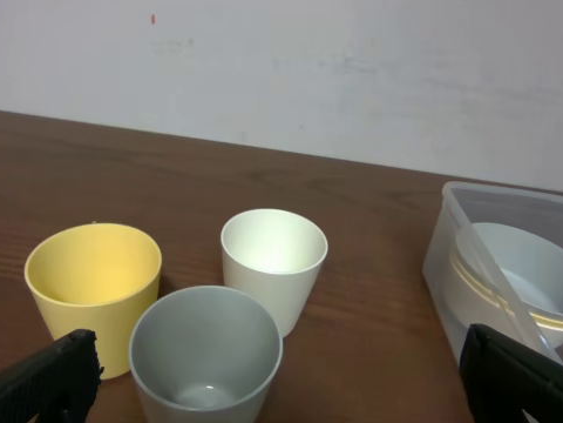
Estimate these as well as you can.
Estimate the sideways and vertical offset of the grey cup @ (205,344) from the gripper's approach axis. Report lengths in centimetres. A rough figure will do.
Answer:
Left by 4 cm; down by 11 cm.
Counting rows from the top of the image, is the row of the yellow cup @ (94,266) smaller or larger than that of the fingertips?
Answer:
Smaller.
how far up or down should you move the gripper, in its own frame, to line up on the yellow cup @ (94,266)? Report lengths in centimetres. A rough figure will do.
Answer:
Down by 8 cm.
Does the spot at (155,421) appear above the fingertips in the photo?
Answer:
No.
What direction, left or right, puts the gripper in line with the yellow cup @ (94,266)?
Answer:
Left.
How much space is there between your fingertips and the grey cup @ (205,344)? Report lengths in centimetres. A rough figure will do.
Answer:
About 16 cm.
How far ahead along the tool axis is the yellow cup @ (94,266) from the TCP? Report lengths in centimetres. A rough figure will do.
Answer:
About 15 cm.
